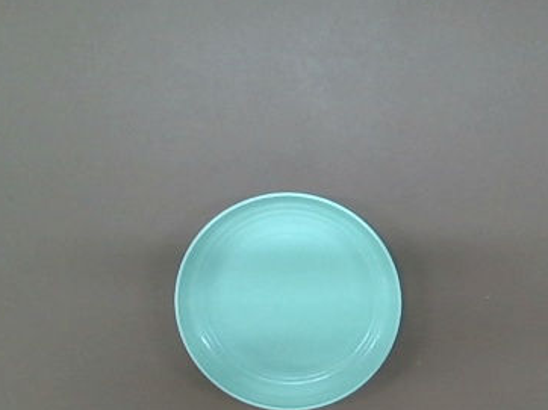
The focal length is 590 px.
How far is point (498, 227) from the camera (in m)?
0.52
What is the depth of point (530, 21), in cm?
48.6
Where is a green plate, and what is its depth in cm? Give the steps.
Location: (286, 289)
Edges: (176, 302), (400, 302)
Apparent size = 400 - 176 = 224 px
True size: about 19.5 cm
Distance = focal length * true size / apparent size = 590 * 19.5 / 224 = 51.4 cm
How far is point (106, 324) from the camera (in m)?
0.54
